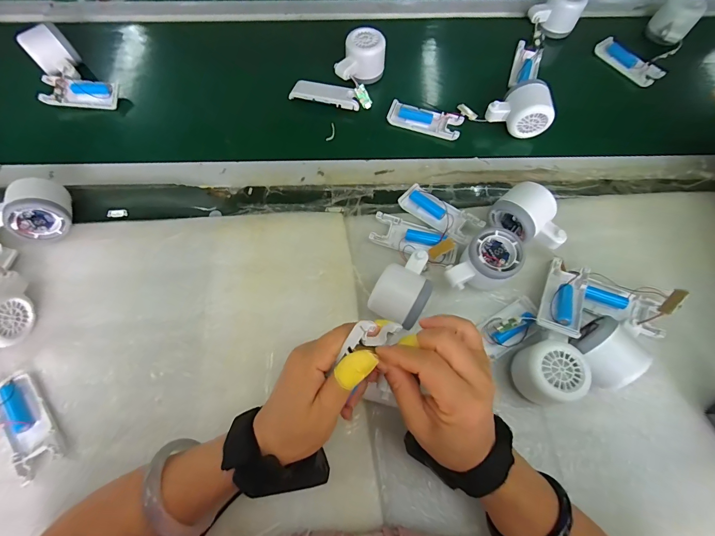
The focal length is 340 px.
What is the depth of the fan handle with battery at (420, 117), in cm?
50.0
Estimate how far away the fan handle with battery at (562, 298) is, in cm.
37.1
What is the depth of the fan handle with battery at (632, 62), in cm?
54.6
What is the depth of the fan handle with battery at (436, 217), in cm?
43.2
